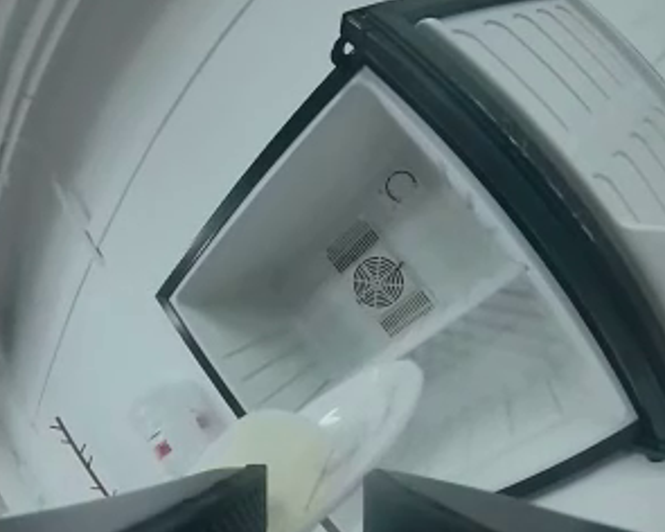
Question: Check whether the distance from the camera to the fridge door near (598, 174) exceeds 20 inches. Answer yes or no.
Answer: no

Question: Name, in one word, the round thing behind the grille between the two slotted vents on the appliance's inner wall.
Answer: fan

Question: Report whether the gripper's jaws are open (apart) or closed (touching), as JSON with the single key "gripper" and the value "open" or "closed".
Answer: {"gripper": "open"}

Question: The spot at pixel (575, 136) and the spot at pixel (190, 201): which of them is farther from the lens? Answer in a sentence.
Answer: It would be the spot at pixel (190, 201).

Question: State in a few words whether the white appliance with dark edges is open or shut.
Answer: It is open

